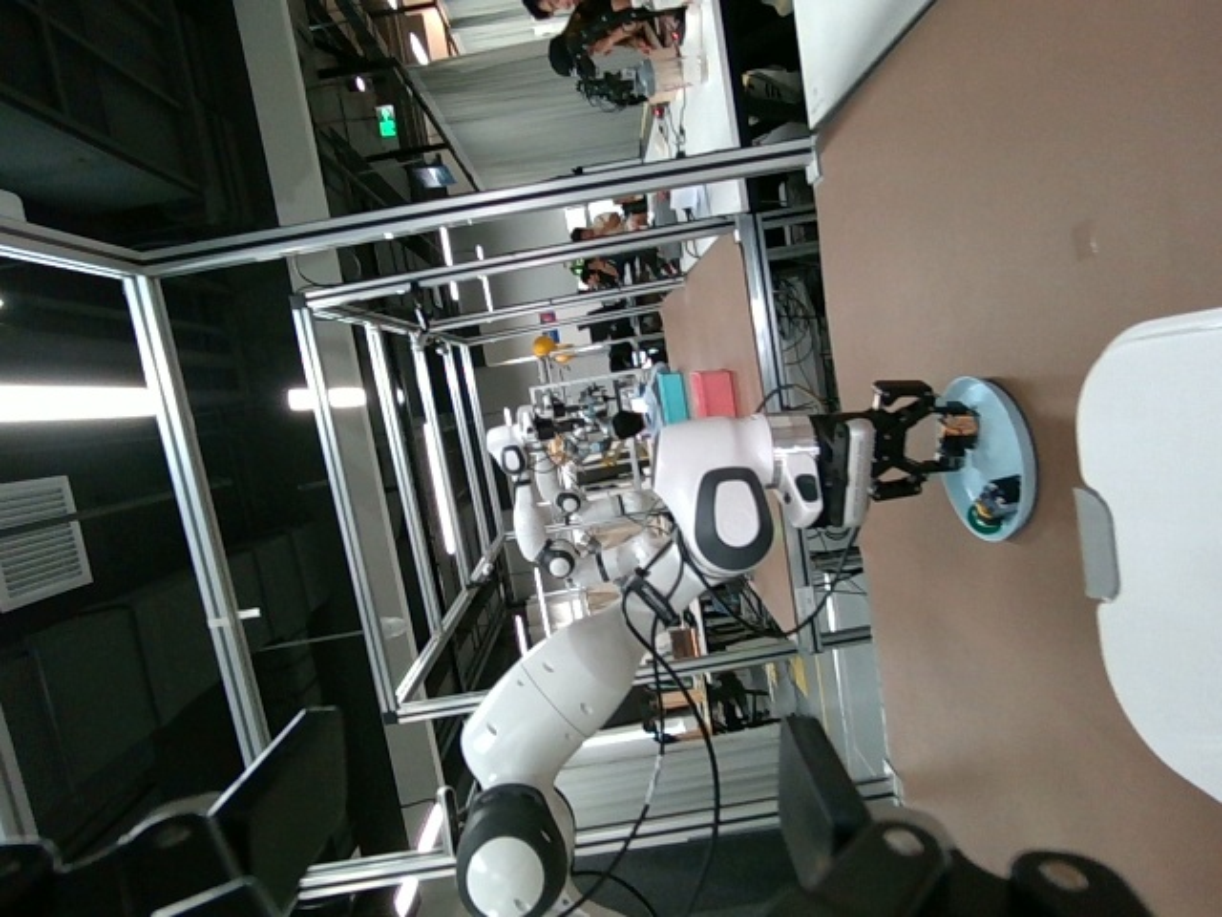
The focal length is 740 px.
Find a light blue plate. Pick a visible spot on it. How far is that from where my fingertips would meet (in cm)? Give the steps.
Where the fingertips would meet: at (567, 730), depth ≈ 16.4 cm
Light blue plate: at (1003, 453), depth ≈ 76.2 cm
Ahead = object depth − fingertip depth = 76.2 − 16.4 = 59.8 cm
Right of the fingertips ≈ 41.2 cm
Down from the fingertips ≈ -6.8 cm
Straight-line distance = √(ahead² + right² + down²) = √(59.8² + 41.2² + (-6.8)²) = 72.9 cm
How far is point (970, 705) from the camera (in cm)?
97.4
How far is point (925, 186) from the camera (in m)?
0.872
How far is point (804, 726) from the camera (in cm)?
13.8
